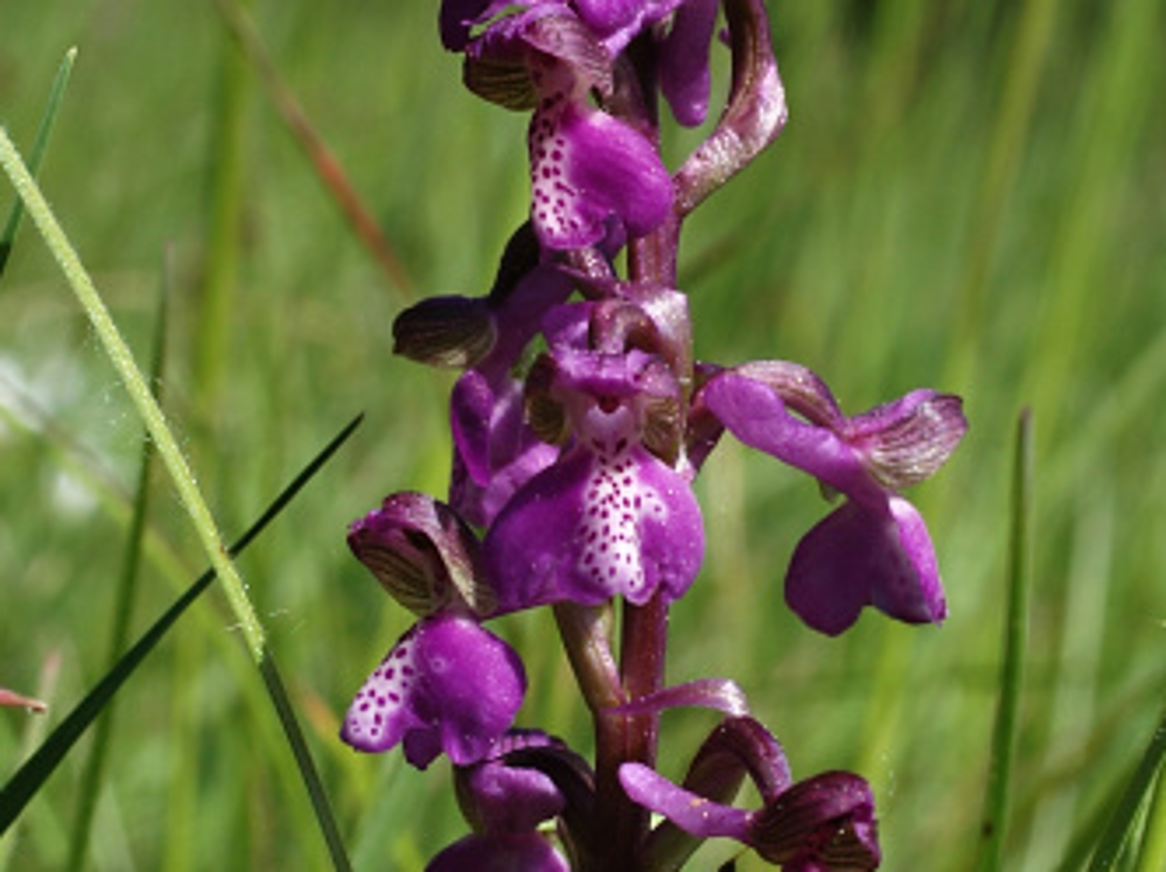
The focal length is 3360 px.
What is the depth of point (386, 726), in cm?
17.8
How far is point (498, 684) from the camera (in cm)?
17.6
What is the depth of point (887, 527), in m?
0.182
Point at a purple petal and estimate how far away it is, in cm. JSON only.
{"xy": [597, 534], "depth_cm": 17.1}
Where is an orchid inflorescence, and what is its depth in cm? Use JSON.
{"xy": [618, 488], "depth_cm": 17.2}
